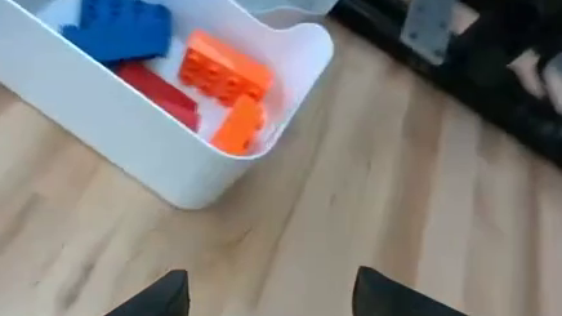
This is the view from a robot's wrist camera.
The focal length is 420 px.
[request] alignment move for the orange block at (219, 71) (inches)?
[reply] Left: 0.7 inches, up: 2.0 inches.
[request] How far in front of the end effector tip, along its axis, is the orange block at (219, 71) (inches)?
[reply] About 8.5 inches.
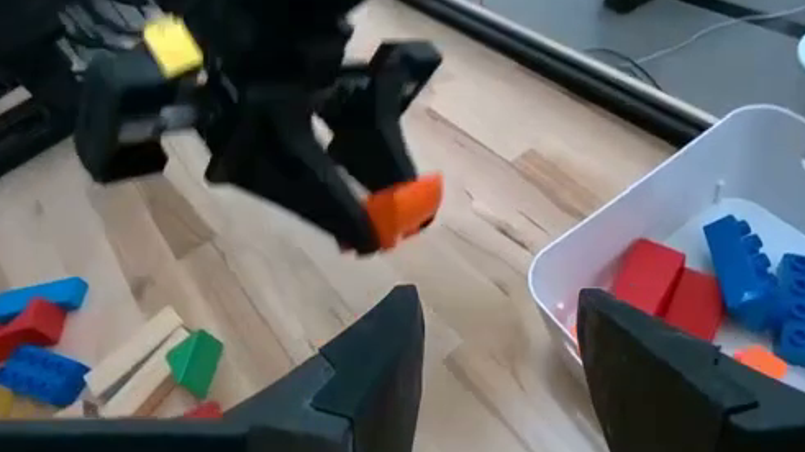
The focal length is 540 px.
[request] alignment move for the small green block (inches)?
[reply] Left: 7.5 inches, down: 6.4 inches.
[request] How far in front of the end effector tip, along its axis, is the small green block (inches)?
[reply] About 8.3 inches.
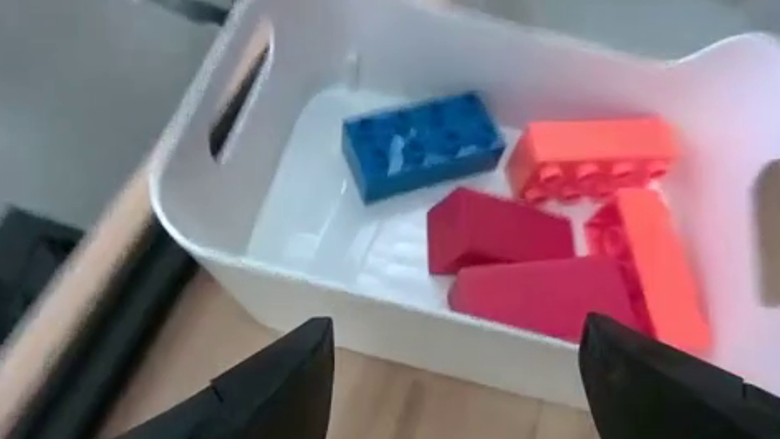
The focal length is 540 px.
[request] alignment move for the orange brick at (578, 159) (inches)?
[reply] Right: 2.4 inches, up: 0.6 inches.
[request] How far in front of the end effector tip, along its axis, is the orange brick at (578, 159) (inches)?
[reply] About 4.8 inches.
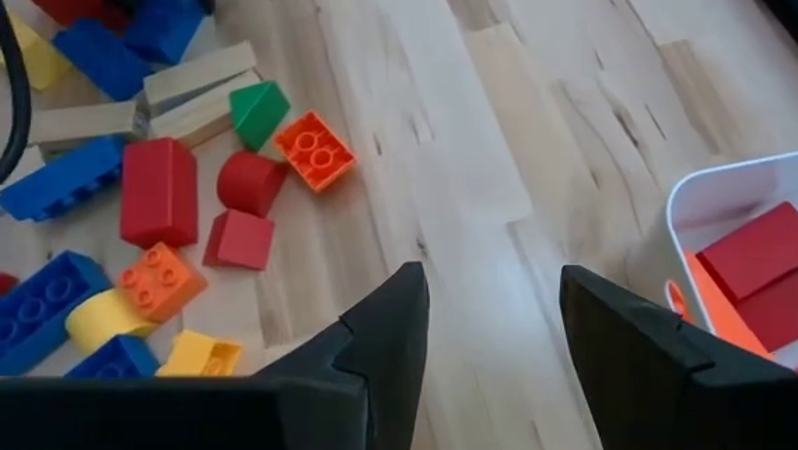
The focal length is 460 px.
[request] alignment move for the orange block at (160, 283) (inches)?
[reply] Left: 6.9 inches, down: 2.9 inches.
[request] How far in front of the end effector tip, along its axis, is the small green block at (259, 104) (inches)?
[reply] About 7.7 inches.
